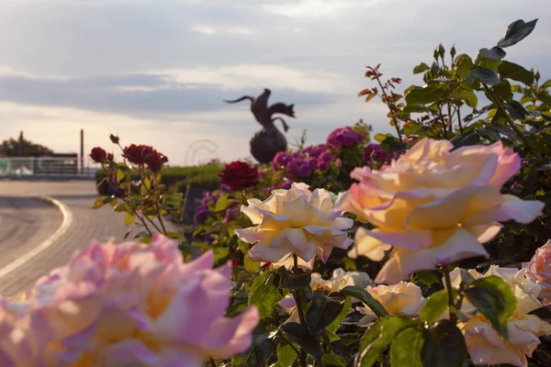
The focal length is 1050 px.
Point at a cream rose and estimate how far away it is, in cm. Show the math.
Pixel: (434, 205)
Endpoints: (357, 232), (517, 170)
Size in pixels = √((517 - 357)² + (232 - 170)²) = 172 px
True size ≈ 11.6 cm
Depth = focal length · true size / size in pixels = 1050 · 11.6 / 172 = 70.8 cm
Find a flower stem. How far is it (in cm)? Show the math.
Pixel: (450, 291)
Endpoints: (444, 264), (455, 321)
Size in pixels = √((455 - 444)² + (321 - 264)²) = 58 px
True size ≈ 4.1 cm
Depth = focal length · true size / size in pixels = 1050 · 4.1 / 58 = 74.2 cm
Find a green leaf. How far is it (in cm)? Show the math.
Pixel: (492, 301)
Endpoints: (479, 279), (507, 337)
Size in pixels = √((507 - 479)² + (337 - 279)²) = 64 px
True size ≈ 4.6 cm
Depth = focal length · true size / size in pixels = 1050 · 4.6 / 64 = 75.5 cm
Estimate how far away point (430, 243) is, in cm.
70.8
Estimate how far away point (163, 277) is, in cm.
63.0
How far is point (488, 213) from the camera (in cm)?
71.1
